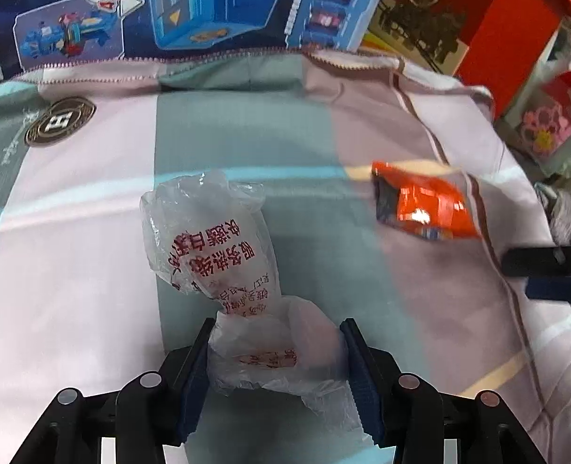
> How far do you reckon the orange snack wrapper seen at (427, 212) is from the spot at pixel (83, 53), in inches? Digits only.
13.7
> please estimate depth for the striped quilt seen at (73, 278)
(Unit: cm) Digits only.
14.1
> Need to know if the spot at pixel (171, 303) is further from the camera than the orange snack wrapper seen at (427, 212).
no
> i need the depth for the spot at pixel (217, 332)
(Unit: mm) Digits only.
96
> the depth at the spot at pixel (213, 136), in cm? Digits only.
22.9
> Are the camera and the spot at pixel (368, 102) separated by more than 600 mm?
no
